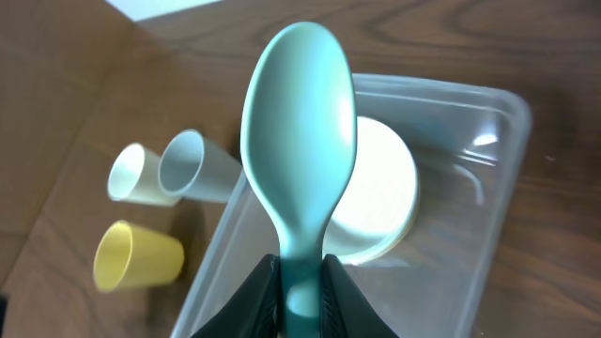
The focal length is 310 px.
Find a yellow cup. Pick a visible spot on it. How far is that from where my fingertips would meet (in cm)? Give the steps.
Where the fingertips would meet: at (297, 279), depth ≈ 9.5 cm
Yellow cup: at (138, 261), depth ≈ 33.7 cm
Ahead = object depth - fingertip depth = 33.7 - 9.5 = 24.2 cm
Right of the fingertips ≈ -17.7 cm
Down from the fingertips ≈ 7.0 cm
Straight-line distance = sqrt(ahead^2 + right^2 + down^2) = sqrt(24.2^2 + (-17.7)^2 + 7.0^2) = 30.8 cm
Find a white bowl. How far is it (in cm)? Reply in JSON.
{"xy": [372, 217], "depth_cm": 26.7}
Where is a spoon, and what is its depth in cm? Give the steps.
Location: (299, 117)
Edge pixels: (248, 180), (348, 180)
Size in pixels = 348 - 248 = 100 px
Actual size ≈ 3.1 cm
Depth = focal length * actual size / size in pixels = 310 * 3.1 / 100 = 9.6 cm
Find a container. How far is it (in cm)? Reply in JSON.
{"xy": [460, 123], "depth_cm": 20.5}
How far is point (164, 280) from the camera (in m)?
0.383
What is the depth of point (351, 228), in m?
0.272
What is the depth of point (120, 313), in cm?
44.5
